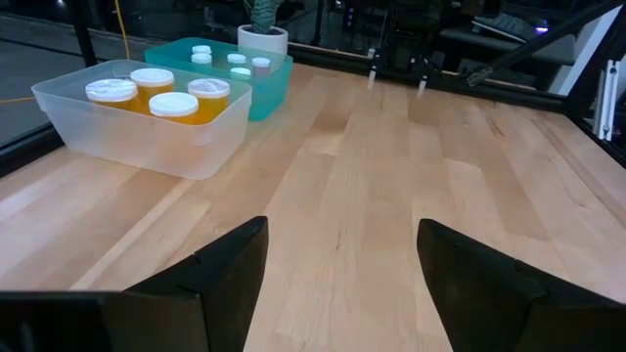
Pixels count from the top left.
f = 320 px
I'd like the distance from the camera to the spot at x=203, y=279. 6.5 cm.
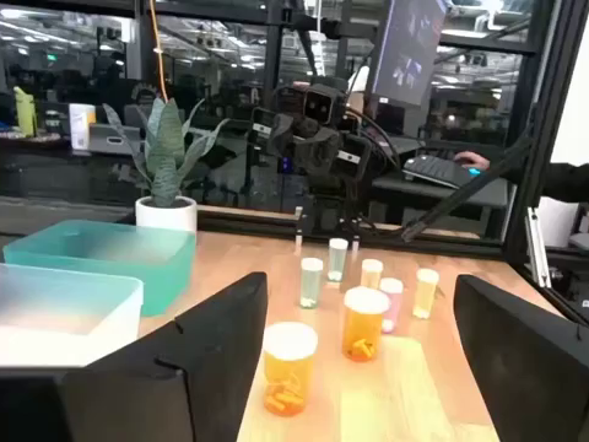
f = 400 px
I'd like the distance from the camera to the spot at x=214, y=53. 287.2 cm.
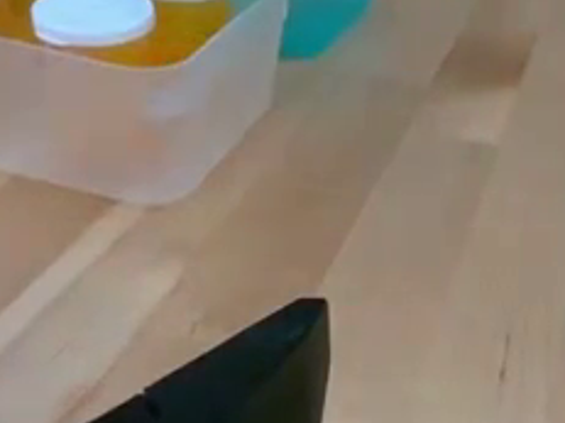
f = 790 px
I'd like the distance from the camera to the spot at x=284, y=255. 32.6 cm.
